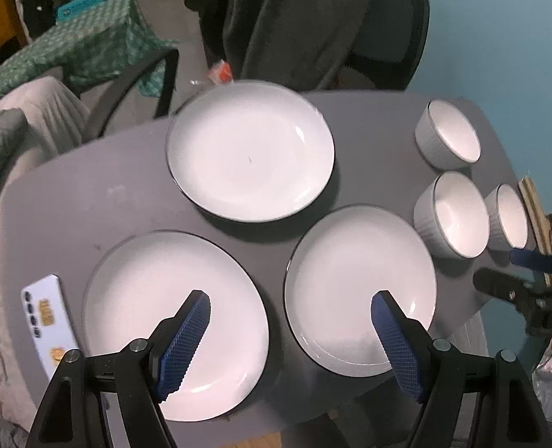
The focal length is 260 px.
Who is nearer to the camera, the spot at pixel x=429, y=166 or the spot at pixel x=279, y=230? spot at pixel x=279, y=230
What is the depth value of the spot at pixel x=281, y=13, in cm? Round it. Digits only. 29
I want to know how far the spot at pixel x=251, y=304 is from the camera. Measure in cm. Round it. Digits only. 22
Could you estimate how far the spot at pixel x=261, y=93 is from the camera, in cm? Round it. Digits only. 27
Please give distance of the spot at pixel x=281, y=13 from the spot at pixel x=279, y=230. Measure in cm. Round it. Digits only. 34
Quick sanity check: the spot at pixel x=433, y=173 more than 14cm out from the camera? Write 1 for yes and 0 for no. 1
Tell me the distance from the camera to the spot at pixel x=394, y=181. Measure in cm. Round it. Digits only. 30
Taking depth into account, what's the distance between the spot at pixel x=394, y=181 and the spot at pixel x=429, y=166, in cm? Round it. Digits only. 8
